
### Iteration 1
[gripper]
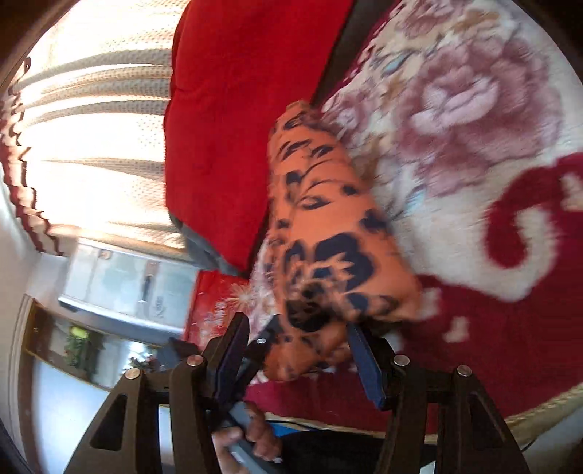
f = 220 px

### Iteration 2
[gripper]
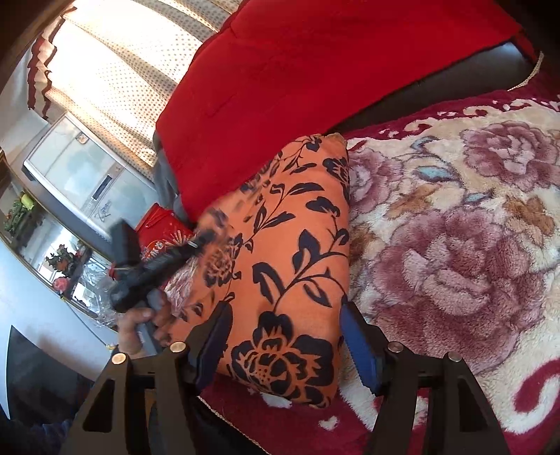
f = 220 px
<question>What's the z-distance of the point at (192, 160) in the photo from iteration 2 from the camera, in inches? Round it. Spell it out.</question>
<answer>twenty-eight inches</answer>

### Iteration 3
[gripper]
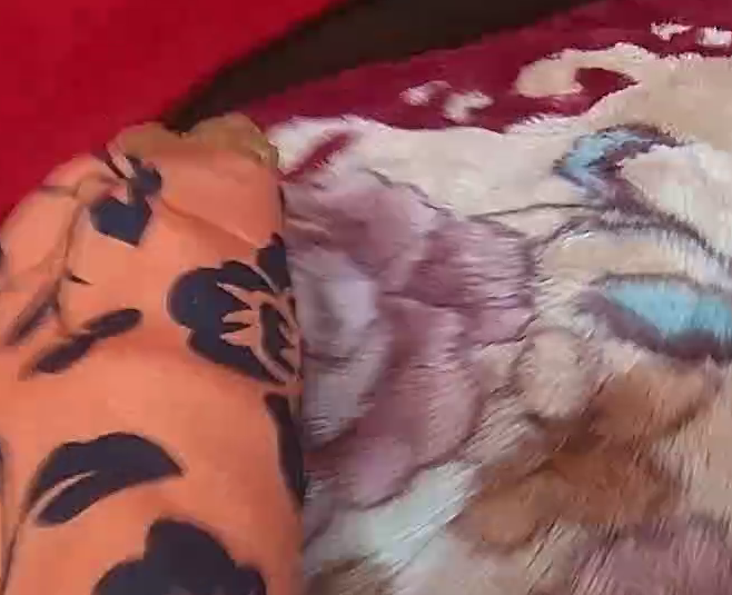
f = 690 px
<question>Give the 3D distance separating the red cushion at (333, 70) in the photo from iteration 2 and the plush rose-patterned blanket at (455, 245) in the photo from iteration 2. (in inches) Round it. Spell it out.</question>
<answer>sixteen inches</answer>
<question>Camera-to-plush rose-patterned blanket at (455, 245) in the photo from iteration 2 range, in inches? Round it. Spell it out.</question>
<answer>five inches</answer>
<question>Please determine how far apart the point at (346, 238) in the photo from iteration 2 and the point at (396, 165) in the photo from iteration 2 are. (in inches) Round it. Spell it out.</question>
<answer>six inches</answer>
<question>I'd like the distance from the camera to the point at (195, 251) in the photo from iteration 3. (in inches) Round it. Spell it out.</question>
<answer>six inches</answer>
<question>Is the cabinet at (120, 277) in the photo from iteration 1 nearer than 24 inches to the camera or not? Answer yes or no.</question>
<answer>no</answer>
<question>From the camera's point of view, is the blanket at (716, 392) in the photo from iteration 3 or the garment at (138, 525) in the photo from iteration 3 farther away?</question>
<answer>the blanket</answer>
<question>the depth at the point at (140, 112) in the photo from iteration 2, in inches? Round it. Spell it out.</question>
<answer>thirty-five inches</answer>
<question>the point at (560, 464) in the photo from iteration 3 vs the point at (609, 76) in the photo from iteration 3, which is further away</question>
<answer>the point at (609, 76) in the photo from iteration 3</answer>
